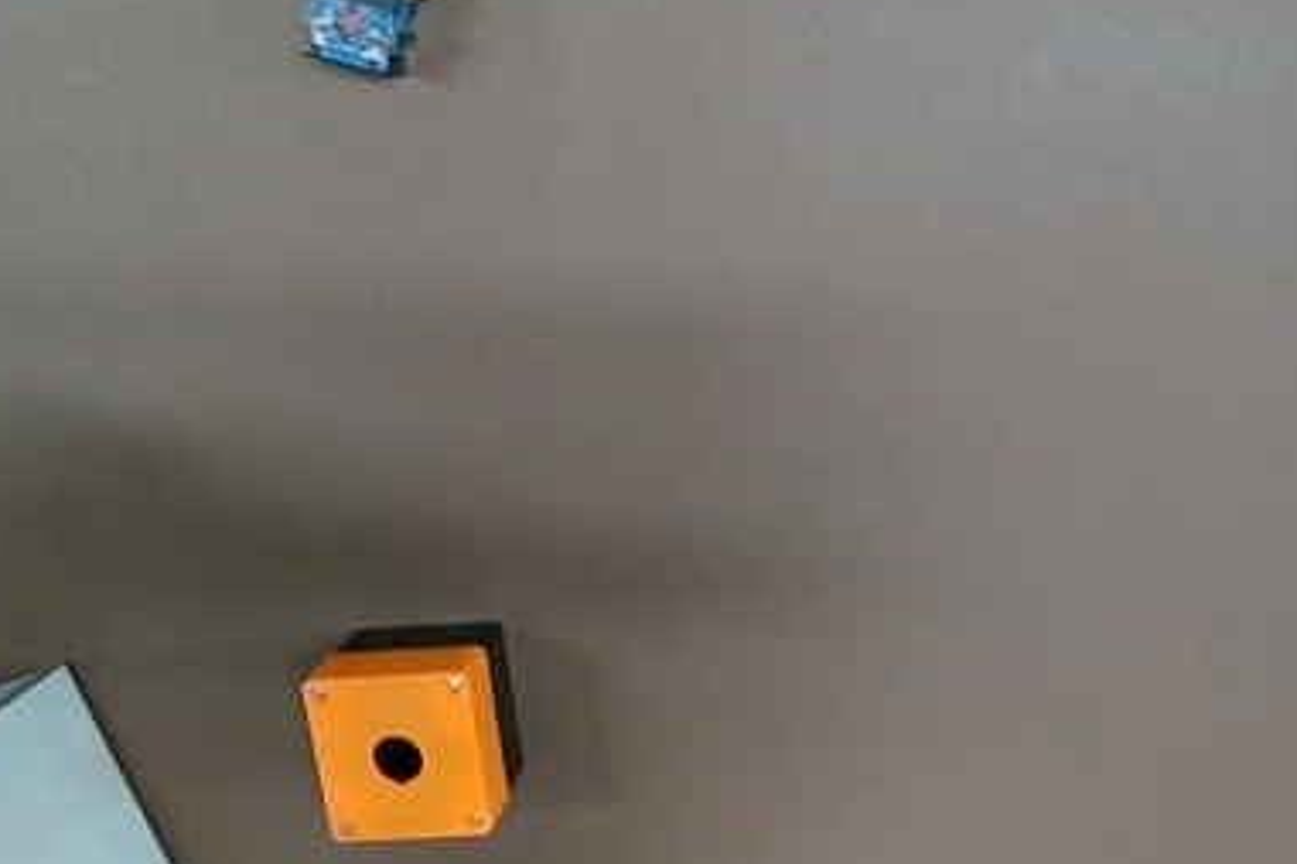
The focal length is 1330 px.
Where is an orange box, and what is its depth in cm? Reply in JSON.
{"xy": [407, 708], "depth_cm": 56.7}
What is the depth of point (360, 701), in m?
0.566
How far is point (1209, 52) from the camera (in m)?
0.539
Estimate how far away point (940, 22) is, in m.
0.537
